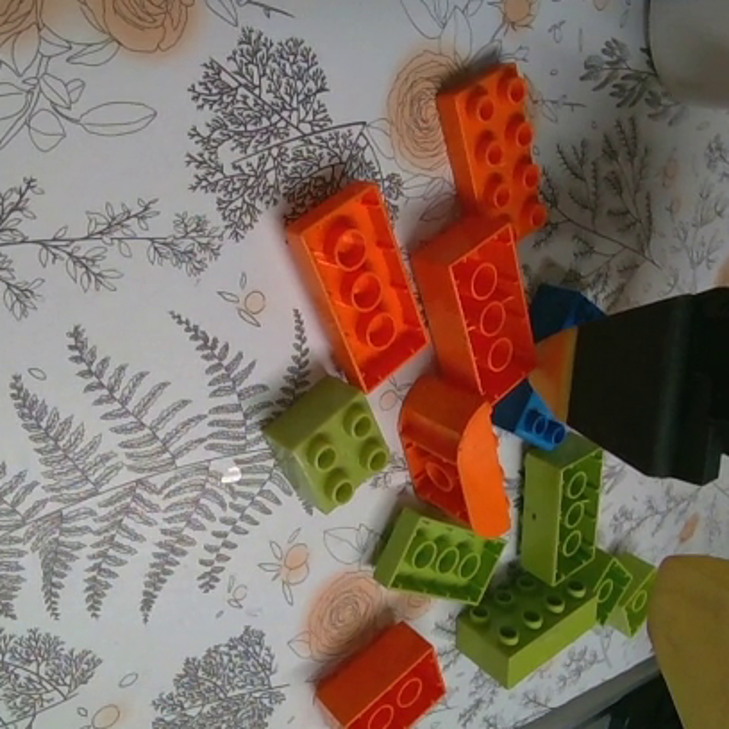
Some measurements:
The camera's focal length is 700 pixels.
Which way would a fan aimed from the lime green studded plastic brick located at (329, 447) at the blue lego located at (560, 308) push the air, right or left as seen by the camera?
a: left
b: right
b
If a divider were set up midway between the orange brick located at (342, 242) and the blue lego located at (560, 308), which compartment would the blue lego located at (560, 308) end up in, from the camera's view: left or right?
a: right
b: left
a
